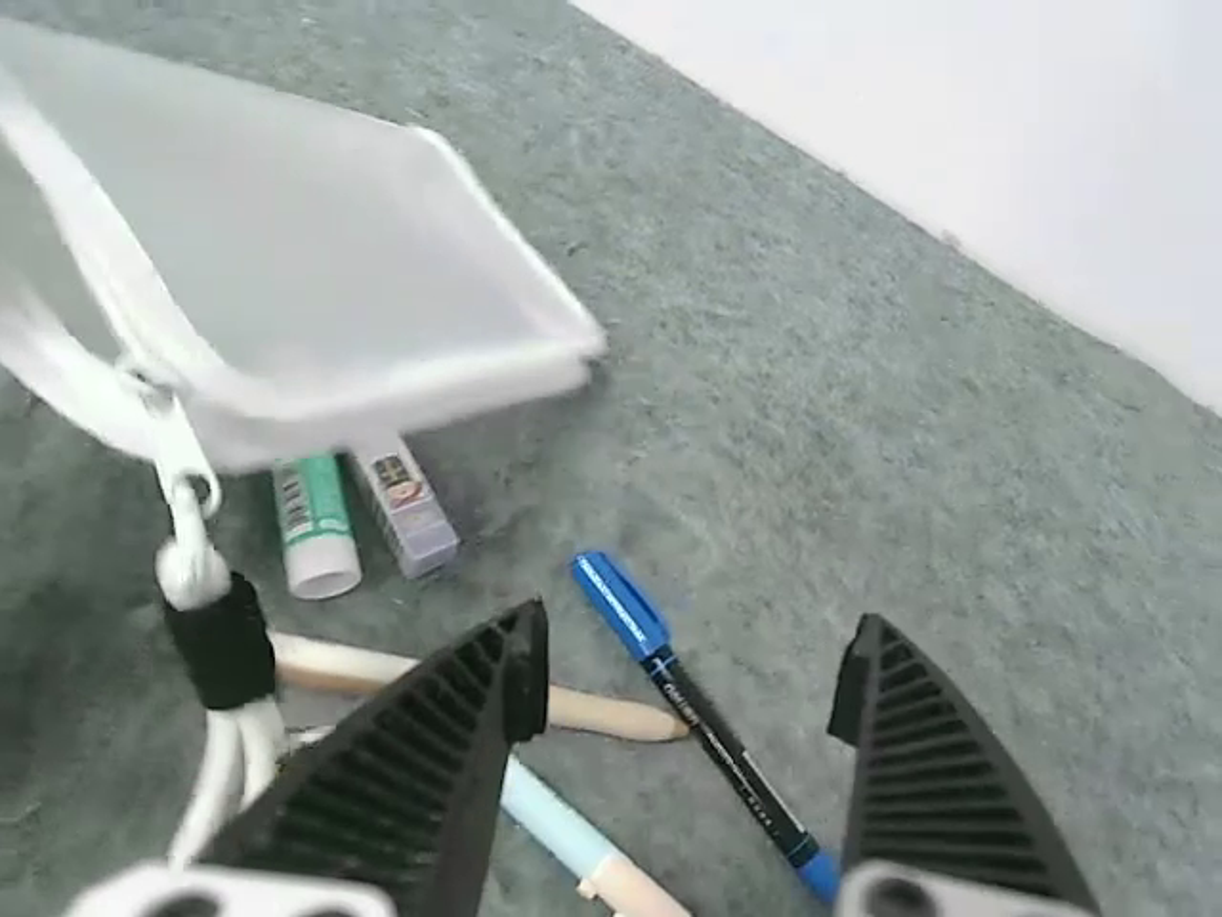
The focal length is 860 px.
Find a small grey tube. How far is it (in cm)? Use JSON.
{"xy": [405, 505], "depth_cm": 27.1}
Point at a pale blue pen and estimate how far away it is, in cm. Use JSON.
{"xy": [571, 853], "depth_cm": 23.7}
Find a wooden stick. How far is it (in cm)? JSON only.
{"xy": [608, 713], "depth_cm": 26.1}
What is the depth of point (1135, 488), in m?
0.395
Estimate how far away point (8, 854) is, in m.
0.205
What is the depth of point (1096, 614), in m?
0.346
